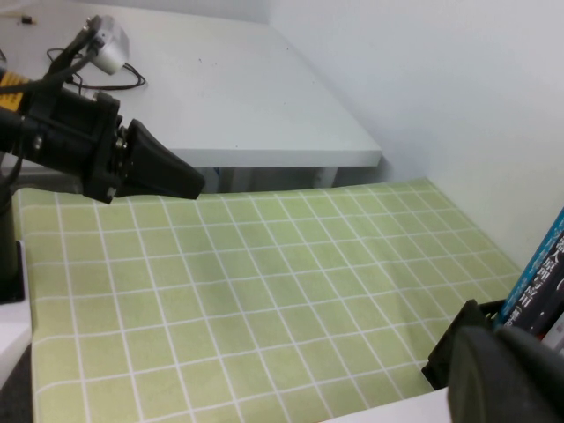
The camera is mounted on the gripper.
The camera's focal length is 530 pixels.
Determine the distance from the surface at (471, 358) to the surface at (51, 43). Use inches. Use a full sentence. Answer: The real-world distance between the surface at (471, 358) and the surface at (51, 43) is approximately 40 inches.
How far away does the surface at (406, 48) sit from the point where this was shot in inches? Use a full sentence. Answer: Along the camera's viewing axis, the surface at (406, 48) is 37 inches out.
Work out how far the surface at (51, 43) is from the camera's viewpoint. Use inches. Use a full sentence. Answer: In camera coordinates, the surface at (51, 43) has a depth of 38 inches.
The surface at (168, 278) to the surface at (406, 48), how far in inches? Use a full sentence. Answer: Going straight from the surface at (168, 278) to the surface at (406, 48) covers 24 inches.
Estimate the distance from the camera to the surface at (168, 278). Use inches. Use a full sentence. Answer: The distance between the lens and the surface at (168, 278) is 24 inches.
